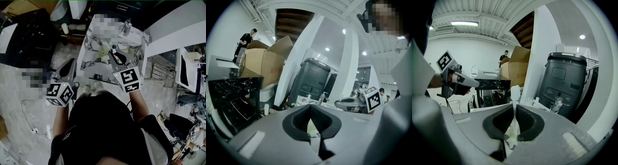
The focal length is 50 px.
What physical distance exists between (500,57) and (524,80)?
2.30 metres

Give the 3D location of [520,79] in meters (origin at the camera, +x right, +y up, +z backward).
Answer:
(0.100, 0.032, -0.876)

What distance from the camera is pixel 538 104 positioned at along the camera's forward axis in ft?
1.09

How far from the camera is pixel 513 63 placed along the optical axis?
746 mm

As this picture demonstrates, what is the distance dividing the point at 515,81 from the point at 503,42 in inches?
107.78

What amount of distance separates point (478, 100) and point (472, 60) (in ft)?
8.74

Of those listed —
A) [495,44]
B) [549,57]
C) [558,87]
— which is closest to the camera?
[558,87]

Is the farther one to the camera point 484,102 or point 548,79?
point 484,102

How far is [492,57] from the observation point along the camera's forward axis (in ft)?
8.32

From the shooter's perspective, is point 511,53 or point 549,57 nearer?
point 549,57

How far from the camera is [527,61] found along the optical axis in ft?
2.88

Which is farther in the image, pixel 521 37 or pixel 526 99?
pixel 521 37

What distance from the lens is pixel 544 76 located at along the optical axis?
63.5 centimetres

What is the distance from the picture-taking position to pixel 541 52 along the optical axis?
68.8cm

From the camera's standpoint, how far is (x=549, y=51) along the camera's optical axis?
86.1cm

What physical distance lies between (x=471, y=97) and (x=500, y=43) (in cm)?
313.6

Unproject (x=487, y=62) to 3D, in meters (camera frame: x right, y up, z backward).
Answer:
(-1.600, 1.097, -2.458)

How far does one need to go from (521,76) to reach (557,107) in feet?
2.40

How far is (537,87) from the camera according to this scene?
0.91 metres

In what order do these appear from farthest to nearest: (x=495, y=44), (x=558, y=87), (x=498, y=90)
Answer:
(x=495, y=44) > (x=498, y=90) > (x=558, y=87)

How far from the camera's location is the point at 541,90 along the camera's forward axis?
627 mm

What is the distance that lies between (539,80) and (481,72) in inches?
49.71

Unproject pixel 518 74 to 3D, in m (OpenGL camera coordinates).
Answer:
(0.056, 0.120, -0.834)
